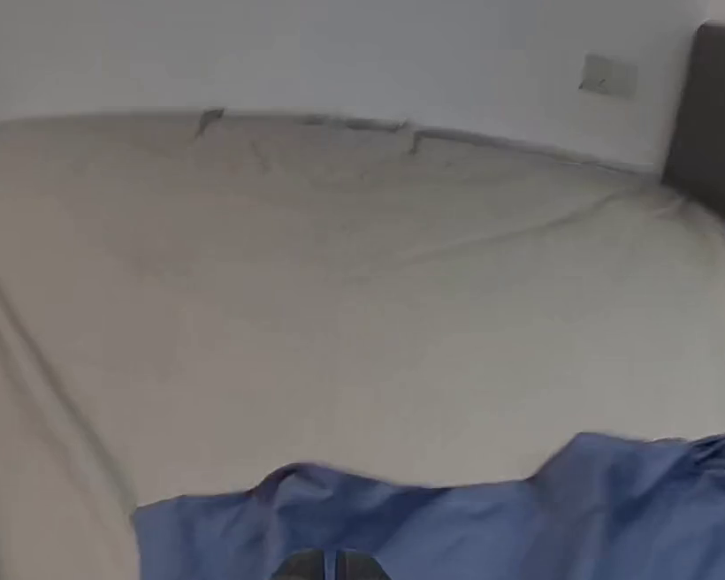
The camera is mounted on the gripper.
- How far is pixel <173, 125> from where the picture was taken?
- roughly 107.6 centimeters
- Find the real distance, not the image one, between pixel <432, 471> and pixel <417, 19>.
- roughly 114.9 centimeters
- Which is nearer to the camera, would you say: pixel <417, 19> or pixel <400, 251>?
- pixel <400, 251>
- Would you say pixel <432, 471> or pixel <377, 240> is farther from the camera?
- pixel <377, 240>
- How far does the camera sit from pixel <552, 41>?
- roughly 117.4 centimeters
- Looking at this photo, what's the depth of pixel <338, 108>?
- roughly 124.3 centimeters
